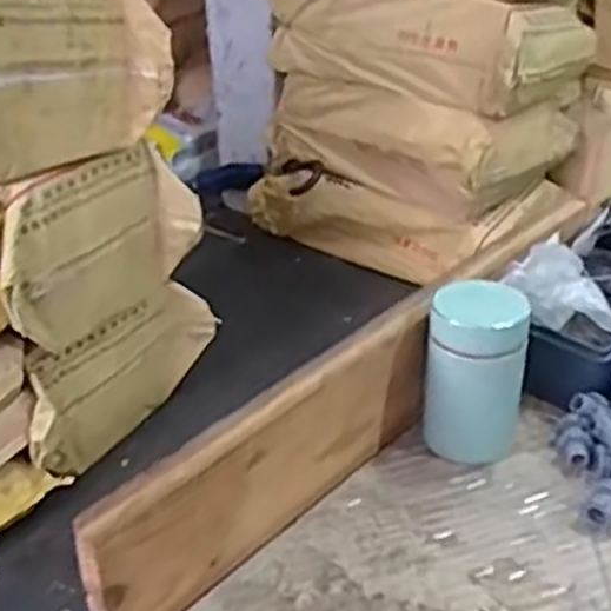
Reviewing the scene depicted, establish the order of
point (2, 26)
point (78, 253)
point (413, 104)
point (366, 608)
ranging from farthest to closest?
point (413, 104) → point (78, 253) → point (2, 26) → point (366, 608)

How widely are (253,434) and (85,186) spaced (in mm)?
1064

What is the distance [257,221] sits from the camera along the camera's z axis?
2.398 metres

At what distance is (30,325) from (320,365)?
103.4 centimetres

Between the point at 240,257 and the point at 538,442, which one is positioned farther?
the point at 240,257

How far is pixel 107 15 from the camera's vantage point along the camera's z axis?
140.0 cm

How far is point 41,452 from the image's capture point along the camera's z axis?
5.117 feet

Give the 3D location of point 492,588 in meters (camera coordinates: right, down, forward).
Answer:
(0.110, 0.167, 0.525)

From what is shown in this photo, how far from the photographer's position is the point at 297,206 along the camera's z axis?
7.625 feet

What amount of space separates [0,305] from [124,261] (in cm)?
24.1

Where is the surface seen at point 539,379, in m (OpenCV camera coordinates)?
(0.174, 0.055, 0.665)

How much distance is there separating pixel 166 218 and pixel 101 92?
0.848 ft

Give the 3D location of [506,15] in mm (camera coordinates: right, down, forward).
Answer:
(420, -604, 1875)

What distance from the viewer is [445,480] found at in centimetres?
60.8

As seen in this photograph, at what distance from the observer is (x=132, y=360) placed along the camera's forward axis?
1.726 meters

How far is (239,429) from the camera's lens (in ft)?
1.644

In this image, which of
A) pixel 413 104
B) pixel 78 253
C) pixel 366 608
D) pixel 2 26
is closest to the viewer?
pixel 366 608

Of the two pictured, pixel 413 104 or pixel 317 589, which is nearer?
pixel 317 589

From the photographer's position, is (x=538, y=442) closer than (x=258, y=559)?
No

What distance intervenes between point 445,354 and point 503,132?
5.065 feet

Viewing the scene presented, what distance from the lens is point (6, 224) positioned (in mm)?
1387

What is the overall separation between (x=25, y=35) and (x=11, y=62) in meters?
0.045

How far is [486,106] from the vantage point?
1967 mm
